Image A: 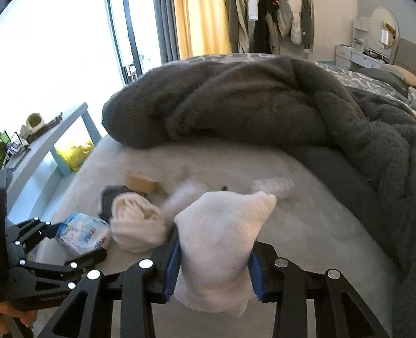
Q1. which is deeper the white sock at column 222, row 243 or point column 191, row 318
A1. point column 191, row 318

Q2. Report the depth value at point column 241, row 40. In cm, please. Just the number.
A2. 131.0

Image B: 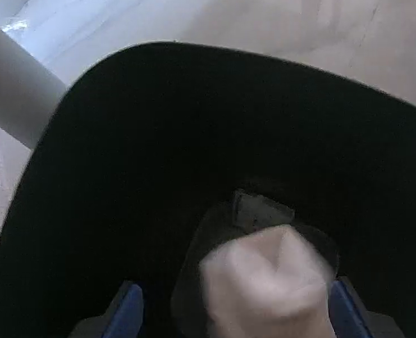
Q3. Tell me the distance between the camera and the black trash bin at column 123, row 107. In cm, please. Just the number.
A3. 19.8

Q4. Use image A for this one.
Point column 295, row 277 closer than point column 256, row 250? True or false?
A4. true

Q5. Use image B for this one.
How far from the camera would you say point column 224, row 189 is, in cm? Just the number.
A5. 37.4

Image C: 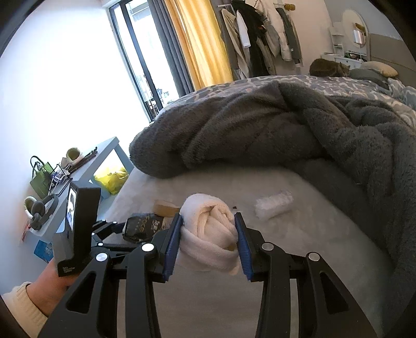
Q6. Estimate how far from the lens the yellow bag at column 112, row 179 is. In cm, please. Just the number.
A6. 116.9

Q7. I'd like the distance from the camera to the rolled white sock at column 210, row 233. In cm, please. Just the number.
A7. 9.7

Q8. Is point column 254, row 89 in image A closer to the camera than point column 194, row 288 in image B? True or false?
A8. true

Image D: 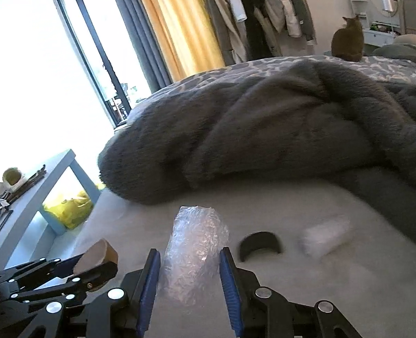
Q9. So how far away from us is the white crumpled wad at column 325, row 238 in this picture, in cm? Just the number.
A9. 18.3

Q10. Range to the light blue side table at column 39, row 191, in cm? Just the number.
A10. 55.2

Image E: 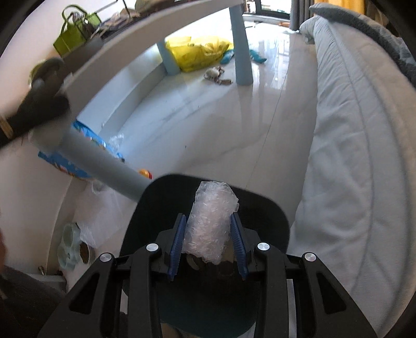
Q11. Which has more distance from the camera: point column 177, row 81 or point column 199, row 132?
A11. point column 177, row 81

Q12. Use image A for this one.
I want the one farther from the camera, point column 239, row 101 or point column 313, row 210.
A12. point column 239, row 101

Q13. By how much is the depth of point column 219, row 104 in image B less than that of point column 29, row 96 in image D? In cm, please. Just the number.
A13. 85.9

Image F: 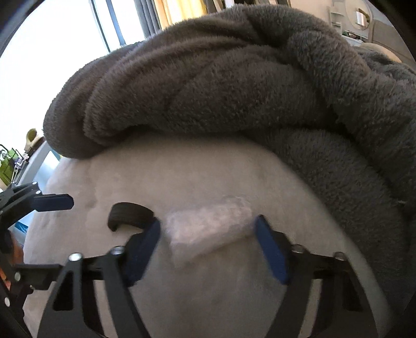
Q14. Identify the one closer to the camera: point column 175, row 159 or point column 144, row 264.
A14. point column 144, row 264

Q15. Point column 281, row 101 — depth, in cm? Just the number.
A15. 11.8

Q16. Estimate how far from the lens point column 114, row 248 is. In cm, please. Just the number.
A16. 6.7

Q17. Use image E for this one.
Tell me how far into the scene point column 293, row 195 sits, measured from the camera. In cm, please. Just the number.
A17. 44.6

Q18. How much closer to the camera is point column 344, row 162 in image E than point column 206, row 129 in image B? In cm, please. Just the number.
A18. 12.2

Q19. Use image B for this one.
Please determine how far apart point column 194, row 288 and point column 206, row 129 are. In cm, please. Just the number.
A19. 19.3

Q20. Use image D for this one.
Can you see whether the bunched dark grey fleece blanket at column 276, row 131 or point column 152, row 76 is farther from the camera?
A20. point column 152, row 76

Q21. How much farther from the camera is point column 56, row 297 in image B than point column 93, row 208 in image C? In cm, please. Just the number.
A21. 6.2

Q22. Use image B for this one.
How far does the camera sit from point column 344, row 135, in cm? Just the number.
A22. 18.0

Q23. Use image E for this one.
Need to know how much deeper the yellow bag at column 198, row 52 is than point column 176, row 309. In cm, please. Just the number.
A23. 50.9

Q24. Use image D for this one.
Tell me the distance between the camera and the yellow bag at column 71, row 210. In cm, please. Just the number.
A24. 106.3

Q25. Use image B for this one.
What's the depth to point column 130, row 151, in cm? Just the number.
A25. 23.2

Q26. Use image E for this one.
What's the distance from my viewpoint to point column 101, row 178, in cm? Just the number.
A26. 24.5

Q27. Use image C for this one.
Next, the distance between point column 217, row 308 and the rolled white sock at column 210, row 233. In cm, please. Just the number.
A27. 12.8

